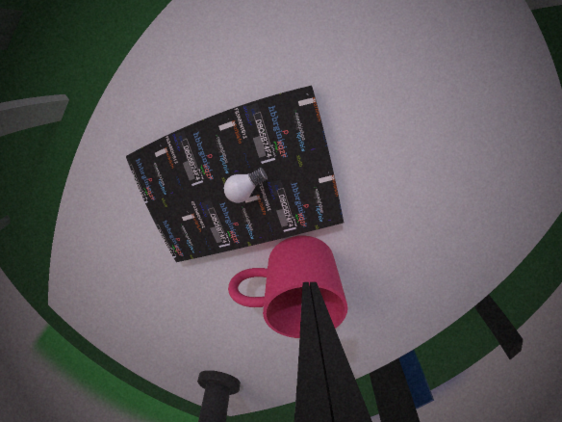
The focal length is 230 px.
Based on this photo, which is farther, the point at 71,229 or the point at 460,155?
the point at 71,229

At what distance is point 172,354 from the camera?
0.360m

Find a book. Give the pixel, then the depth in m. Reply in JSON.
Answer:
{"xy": [228, 148], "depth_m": 0.197}

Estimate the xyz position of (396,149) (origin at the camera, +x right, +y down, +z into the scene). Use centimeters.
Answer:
(11.2, -6.0, 20.3)

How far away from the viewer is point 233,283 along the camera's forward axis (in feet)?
0.709

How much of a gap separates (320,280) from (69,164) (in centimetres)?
183.5

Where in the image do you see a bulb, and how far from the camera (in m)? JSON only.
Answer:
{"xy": [242, 185], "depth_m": 0.189}

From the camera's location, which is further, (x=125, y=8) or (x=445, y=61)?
(x=125, y=8)

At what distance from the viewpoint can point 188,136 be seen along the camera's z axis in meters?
0.193

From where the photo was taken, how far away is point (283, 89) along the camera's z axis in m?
0.185

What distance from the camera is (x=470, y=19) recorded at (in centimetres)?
13.2

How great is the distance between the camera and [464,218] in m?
0.230

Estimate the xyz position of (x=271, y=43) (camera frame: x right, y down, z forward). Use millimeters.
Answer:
(-9, -145, 168)

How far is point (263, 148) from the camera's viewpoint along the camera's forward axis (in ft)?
0.646

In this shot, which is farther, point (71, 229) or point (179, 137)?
point (71, 229)

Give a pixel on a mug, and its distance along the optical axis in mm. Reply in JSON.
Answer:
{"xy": [289, 274], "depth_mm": 191}

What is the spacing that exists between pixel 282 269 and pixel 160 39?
9.81 inches

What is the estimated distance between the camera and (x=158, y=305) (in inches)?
11.82

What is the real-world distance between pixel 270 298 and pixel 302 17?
0.797ft

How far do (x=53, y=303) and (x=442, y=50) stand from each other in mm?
830
